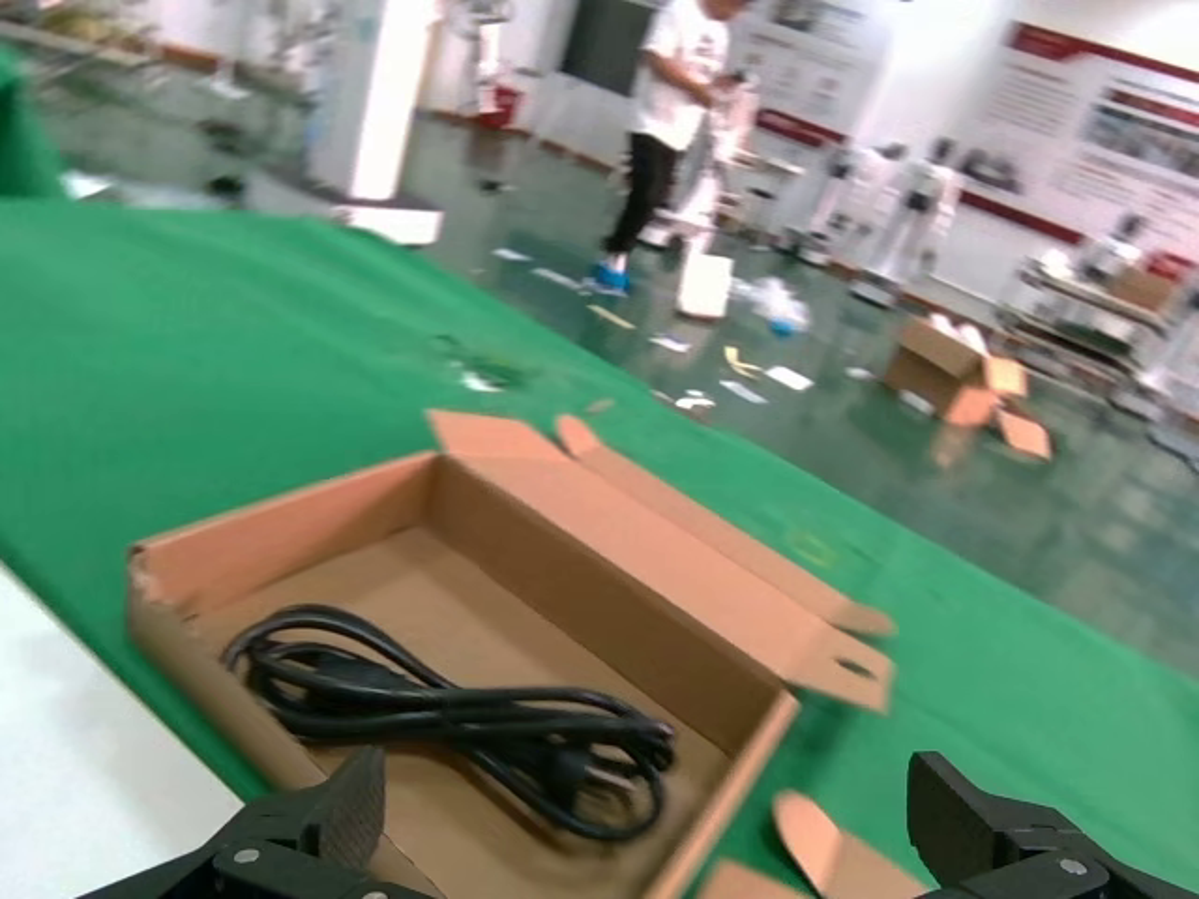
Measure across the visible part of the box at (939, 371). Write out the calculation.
Real size ≈ 62.8 cm
Opposite edges: (897, 351), (1000, 400)
Apparent size = √((1000 − 897)² + (400 − 351)²) = 114 px
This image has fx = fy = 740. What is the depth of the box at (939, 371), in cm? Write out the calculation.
Depth = focal length × real size ÷ apparent size = 740 × 62.8 ÷ 114 = 407.6 cm
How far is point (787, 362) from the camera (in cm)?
409.2
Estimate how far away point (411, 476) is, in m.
0.427
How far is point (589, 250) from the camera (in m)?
4.946
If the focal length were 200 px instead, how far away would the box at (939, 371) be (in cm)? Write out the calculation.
Depth = focal length × real size ÷ apparent size = 200 × 62.8 ÷ 114 = 110.2 cm
